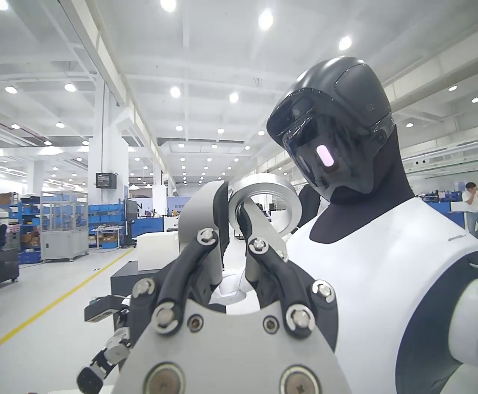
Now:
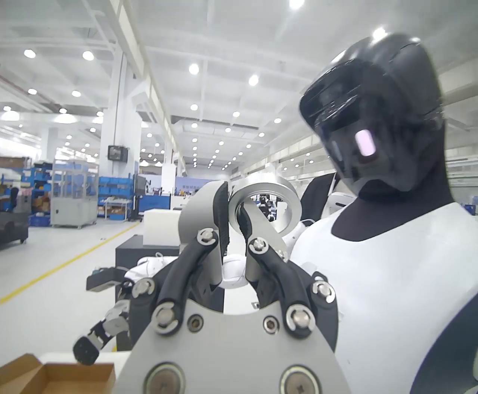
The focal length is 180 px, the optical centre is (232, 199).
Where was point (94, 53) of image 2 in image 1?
[76, 85]
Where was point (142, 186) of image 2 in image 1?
[133, 210]
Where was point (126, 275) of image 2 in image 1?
[123, 302]
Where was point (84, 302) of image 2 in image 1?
[83, 336]
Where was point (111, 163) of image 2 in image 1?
[99, 190]
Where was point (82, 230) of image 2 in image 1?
[74, 262]
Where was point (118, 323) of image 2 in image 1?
[119, 351]
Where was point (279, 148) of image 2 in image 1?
[266, 158]
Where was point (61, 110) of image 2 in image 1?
[45, 143]
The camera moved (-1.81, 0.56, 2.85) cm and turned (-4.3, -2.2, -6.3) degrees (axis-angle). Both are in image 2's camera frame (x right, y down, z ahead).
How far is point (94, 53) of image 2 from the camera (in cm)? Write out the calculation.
Same point in image 1: (76, 85)
Lens distortion: too large to triangulate
Depth ≈ 443.3 cm
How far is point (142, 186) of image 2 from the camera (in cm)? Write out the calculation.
Same point in image 1: (133, 210)
Lens distortion: small
Corrected for the turn = (133, 210) rotated by (4.3, 2.2, 6.3) degrees = (142, 186)
Shift in x = 142 - 142 = 0 px, too small to triangulate
Depth ≈ 650.8 cm
